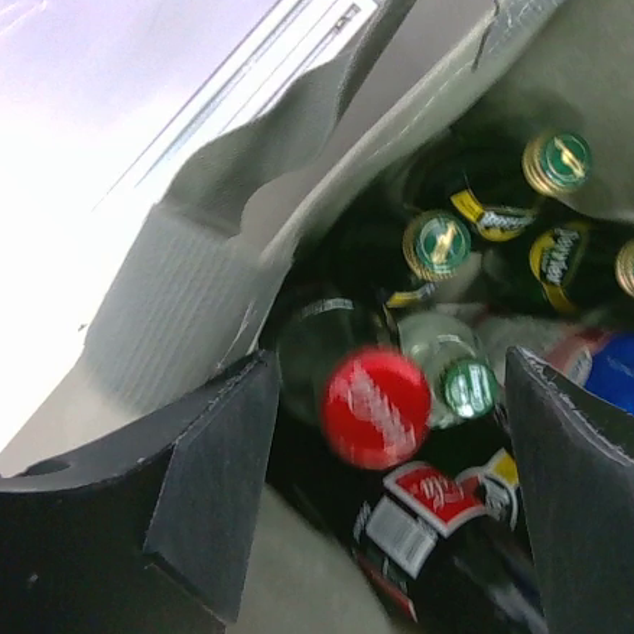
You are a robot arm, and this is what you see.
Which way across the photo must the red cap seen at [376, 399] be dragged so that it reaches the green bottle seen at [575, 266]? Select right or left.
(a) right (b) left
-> a
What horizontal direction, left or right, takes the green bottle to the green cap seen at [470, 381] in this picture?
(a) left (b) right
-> a
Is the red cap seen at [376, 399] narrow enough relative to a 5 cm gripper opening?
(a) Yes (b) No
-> a
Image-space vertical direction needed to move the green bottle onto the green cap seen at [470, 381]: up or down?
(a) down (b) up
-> a
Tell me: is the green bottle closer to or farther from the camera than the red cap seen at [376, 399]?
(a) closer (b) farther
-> b
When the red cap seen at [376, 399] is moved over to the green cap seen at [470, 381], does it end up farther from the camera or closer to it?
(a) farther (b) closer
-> a
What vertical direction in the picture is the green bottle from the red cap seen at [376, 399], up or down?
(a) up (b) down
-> a
